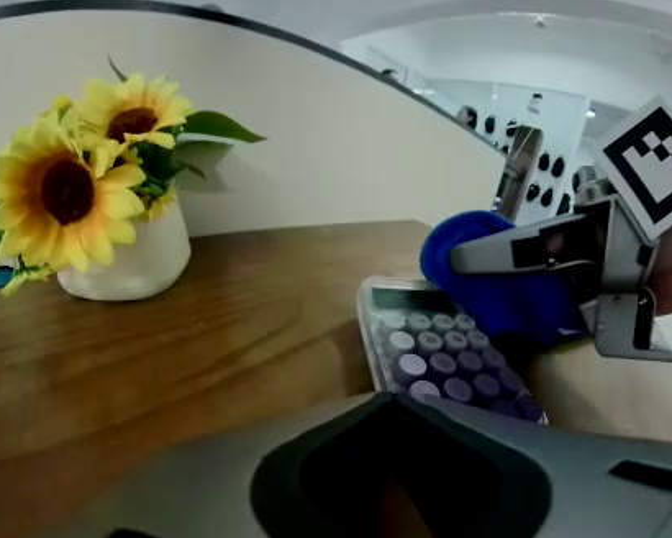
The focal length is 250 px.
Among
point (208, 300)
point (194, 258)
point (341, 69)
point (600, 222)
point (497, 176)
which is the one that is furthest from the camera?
point (497, 176)

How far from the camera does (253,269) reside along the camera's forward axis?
0.263 meters

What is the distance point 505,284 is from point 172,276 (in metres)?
0.282

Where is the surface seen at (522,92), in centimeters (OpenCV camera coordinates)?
(226.2, -233.5, 219.6)

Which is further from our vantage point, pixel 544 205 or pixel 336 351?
pixel 544 205

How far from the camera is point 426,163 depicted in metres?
0.519

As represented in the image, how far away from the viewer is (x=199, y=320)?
0.604 feet

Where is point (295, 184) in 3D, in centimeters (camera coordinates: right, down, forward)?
(-6.2, -12.6, 36.6)

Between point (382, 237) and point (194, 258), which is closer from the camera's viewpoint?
point (194, 258)

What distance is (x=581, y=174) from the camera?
0.126 m

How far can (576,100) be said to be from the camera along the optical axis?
67.07 inches

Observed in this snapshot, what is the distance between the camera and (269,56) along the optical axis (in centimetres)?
25.8

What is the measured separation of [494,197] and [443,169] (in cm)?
45.8

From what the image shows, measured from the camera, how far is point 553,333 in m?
0.146

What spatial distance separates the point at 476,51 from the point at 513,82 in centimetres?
73.7

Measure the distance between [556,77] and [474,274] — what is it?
12.373 ft

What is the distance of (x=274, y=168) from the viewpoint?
0.335m

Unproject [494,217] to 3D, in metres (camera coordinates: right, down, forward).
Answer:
(0.123, -0.042, 0.167)

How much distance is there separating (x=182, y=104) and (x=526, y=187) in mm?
1693

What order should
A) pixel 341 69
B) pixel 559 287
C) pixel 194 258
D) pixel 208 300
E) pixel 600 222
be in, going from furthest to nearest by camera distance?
pixel 341 69 → pixel 194 258 → pixel 208 300 → pixel 559 287 → pixel 600 222

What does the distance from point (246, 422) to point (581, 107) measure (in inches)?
149.14

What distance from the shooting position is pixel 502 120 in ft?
8.208
